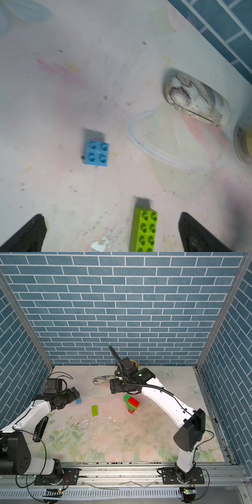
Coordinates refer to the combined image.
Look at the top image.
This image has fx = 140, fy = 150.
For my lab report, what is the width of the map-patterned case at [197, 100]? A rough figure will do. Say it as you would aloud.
seven centimetres
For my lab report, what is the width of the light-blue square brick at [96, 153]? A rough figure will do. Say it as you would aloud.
three centimetres
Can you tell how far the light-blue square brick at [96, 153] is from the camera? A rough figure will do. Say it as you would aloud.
twenty centimetres
